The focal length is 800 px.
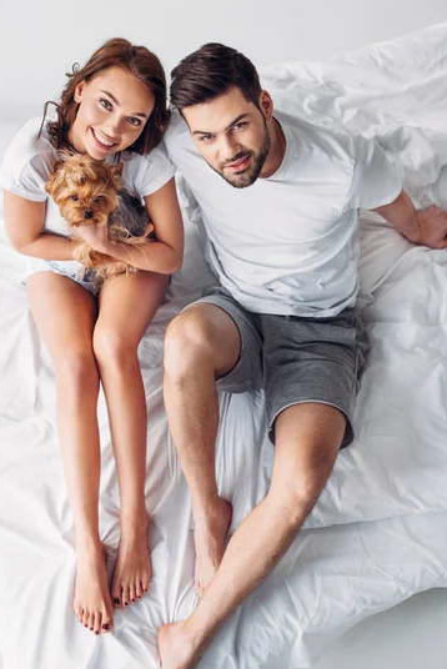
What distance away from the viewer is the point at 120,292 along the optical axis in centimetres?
199

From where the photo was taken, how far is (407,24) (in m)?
3.22

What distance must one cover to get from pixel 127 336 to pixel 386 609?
36.4 inches

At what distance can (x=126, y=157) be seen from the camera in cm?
190

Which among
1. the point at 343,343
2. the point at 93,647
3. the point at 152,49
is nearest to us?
the point at 93,647

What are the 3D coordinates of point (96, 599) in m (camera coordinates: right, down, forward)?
(-0.27, 0.57, 1.72)

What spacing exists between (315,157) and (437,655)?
1240 millimetres

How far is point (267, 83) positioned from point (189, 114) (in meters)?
0.84

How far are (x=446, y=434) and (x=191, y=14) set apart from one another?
217 cm

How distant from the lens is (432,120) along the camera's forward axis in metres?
2.42

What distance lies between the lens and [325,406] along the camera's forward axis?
72.0 inches

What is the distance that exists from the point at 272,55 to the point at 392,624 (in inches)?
87.7

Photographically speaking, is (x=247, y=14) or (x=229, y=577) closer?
(x=229, y=577)

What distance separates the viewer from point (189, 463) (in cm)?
181

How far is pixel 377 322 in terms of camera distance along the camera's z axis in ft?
7.03

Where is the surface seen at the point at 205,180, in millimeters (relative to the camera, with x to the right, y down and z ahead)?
(-45, -379, 1954)

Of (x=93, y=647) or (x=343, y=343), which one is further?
(x=343, y=343)

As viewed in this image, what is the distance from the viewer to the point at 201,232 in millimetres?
2233

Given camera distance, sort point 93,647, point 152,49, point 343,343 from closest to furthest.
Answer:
point 93,647 → point 343,343 → point 152,49

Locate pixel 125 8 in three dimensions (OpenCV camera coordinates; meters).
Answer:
(-0.41, -1.35, 3.29)

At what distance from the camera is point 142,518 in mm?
1809

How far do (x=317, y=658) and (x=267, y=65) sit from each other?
6.59ft
